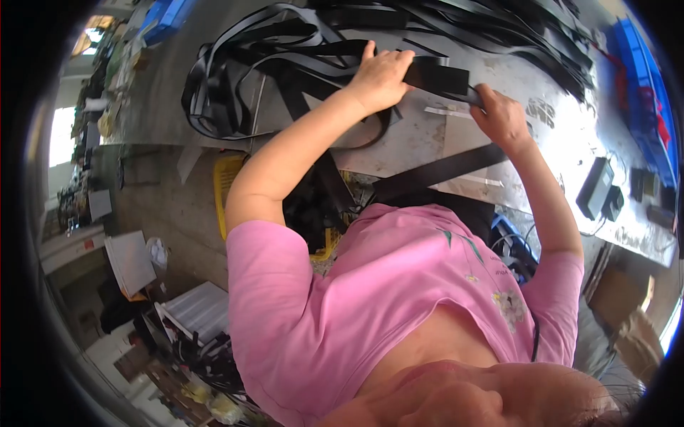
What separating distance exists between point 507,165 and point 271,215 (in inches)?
16.66

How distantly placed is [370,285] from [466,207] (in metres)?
0.352

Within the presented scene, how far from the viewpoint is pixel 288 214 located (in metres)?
0.891

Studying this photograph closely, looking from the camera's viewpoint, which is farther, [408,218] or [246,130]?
[246,130]

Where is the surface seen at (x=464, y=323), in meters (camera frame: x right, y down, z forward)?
(0.098, 0.106, 0.171)

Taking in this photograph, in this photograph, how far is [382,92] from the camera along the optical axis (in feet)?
0.858

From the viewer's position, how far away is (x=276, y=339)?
0.142m

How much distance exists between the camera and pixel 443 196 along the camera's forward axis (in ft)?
1.515

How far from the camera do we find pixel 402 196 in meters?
0.454

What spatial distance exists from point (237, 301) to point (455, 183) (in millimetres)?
386

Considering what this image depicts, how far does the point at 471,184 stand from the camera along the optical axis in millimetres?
375

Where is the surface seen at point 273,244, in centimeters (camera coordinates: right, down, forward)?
(-9.1, 3.4, 21.3)

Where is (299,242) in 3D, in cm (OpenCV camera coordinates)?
(-7.6, 3.7, 25.8)

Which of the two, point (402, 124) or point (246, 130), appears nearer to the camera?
point (402, 124)

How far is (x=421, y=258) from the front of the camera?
0.247 m

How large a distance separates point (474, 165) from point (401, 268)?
1.155ft

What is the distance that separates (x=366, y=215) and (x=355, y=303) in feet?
0.987

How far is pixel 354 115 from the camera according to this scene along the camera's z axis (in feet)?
0.878

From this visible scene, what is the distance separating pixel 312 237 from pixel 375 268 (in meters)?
0.729

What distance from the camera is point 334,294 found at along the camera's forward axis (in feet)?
0.643
